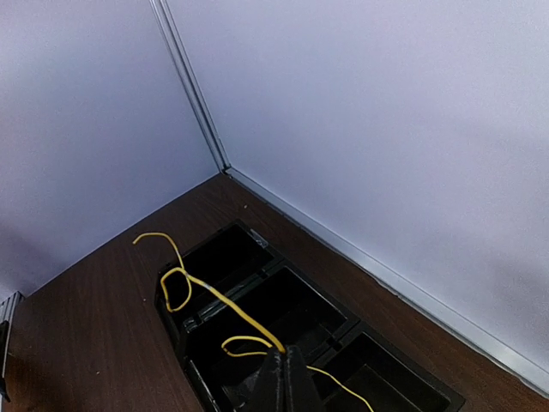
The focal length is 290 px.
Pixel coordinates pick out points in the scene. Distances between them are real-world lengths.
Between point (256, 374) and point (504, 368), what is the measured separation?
0.286 m

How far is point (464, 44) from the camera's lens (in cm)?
15.0

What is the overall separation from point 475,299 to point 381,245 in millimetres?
151

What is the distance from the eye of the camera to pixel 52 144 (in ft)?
1.737

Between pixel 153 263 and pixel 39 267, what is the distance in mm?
412

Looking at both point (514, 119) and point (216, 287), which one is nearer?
point (514, 119)

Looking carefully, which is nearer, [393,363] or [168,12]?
[393,363]

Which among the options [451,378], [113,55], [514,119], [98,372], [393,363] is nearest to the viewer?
[514,119]

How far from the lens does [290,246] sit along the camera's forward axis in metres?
0.463

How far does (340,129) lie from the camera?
0.325m

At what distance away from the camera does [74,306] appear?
18.55 inches

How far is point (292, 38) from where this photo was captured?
298mm

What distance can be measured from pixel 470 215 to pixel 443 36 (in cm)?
15.4

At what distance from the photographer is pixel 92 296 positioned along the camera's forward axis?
1.591ft

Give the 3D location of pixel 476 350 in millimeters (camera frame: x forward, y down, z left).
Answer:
(247, 165, -223)

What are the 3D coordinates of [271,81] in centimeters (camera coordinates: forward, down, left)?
(38.9, -17.5, 1.0)

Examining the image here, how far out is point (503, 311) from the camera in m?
0.224

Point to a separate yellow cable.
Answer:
[219, 296]
